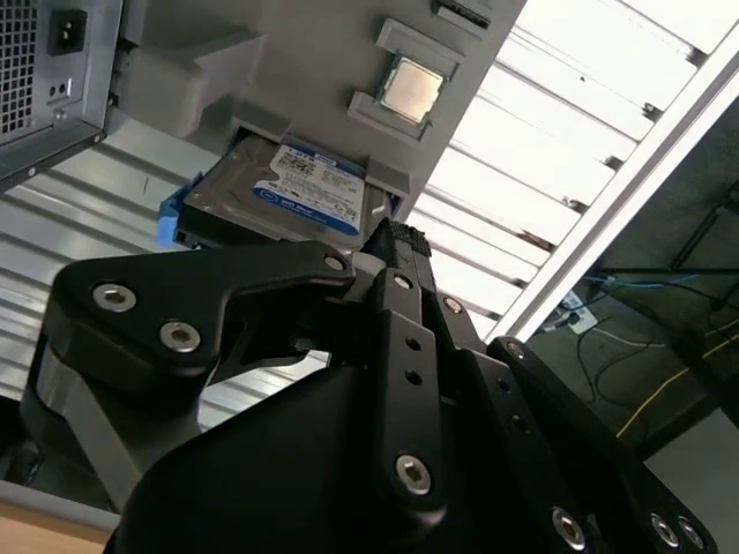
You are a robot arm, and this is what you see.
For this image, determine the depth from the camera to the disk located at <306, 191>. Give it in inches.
10.3 in
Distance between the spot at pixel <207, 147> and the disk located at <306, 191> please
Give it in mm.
126 mm
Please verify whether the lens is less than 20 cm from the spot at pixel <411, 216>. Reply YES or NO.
NO
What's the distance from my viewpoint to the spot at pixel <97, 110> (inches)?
12.7 in
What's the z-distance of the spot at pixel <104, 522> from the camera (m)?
0.898 m
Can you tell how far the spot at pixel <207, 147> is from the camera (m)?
0.341 m
